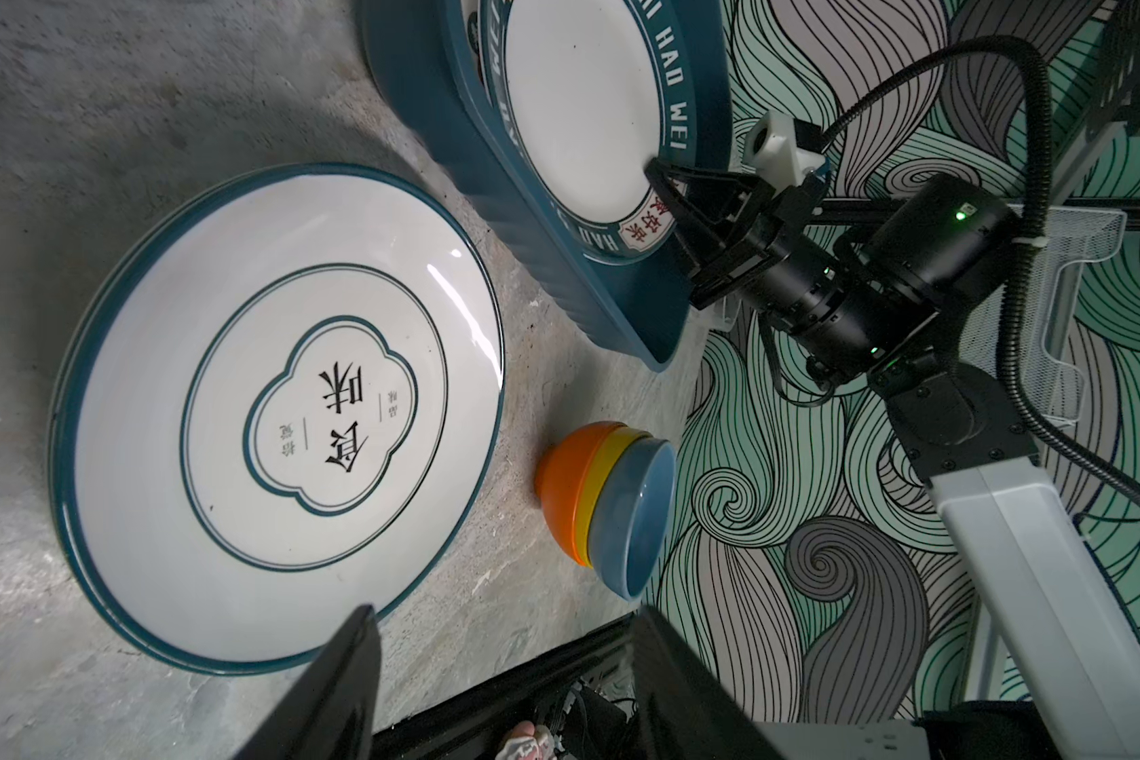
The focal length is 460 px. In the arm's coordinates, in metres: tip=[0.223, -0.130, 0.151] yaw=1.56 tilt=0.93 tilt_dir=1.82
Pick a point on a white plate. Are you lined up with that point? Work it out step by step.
White plate: at (278, 399)
Where the gripper would land if lowered straight down: (218, 450)
Offset right in the picture: about 0.024 m
Offset up in the picture: about 0.012 m
Picture right, in the arm's axes = (cos(yaw), sin(yaw)) = (cos(1.56), sin(1.56)) = (0.011, 1.000)
Picture up, in the arm's axes = (-sin(yaw), cos(yaw)) = (-1.000, 0.011)
Move = offset right * picture right + offset up * picture up = 0.024 * (0.011, 1.000) + 0.012 * (-1.000, 0.011) = (-0.012, 0.024) m
Target = tip + move = (0.223, -0.130) + (-0.012, 0.024) = (0.211, -0.106) m
Length of the move = sqrt((-0.012)^2 + 0.024^2) = 0.027 m
Lined up (within 0.02 m)? 0.027 >= 0.02, so no
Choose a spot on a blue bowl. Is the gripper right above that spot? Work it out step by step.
Blue bowl: at (631, 515)
Where the gripper would land if lowered straight down: (218, 450)
Offset right in the picture: about 0.209 m
Offset up in the picture: about -0.098 m
Picture right, in the arm's axes = (cos(yaw), sin(yaw)) = (cos(1.56), sin(1.56)) = (0.011, 1.000)
Picture up, in the arm's axes = (-sin(yaw), cos(yaw)) = (-1.000, 0.011)
Move = offset right * picture right + offset up * picture up = 0.209 * (0.011, 1.000) + (-0.098) * (-1.000, 0.011) = (0.100, 0.208) m
Target = tip + move = (0.223, -0.130) + (0.100, 0.208) = (0.323, 0.078) m
Length of the move = sqrt(0.100^2 + 0.208^2) = 0.231 m
Lined up (within 0.02 m)? 0.231 >= 0.02, so no
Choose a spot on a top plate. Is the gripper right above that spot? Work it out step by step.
Top plate: at (581, 34)
Where the gripper would land if lowered straight down: (218, 450)
Offset right in the picture: about 0.233 m
Offset up in the picture: about 0.190 m
Picture right, in the arm's axes = (cos(yaw), sin(yaw)) = (cos(1.56), sin(1.56)) = (0.011, 1.000)
Picture up, in the arm's axes = (-sin(yaw), cos(yaw)) = (-1.000, 0.011)
Move = offset right * picture right + offset up * picture up = 0.233 * (0.011, 1.000) + 0.190 * (-1.000, 0.011) = (-0.187, 0.235) m
Target = tip + move = (0.223, -0.130) + (-0.187, 0.235) = (0.036, 0.105) m
Length of the move = sqrt((-0.187)^2 + 0.235^2) = 0.300 m
Lined up (within 0.02 m)? 0.300 >= 0.02, so no
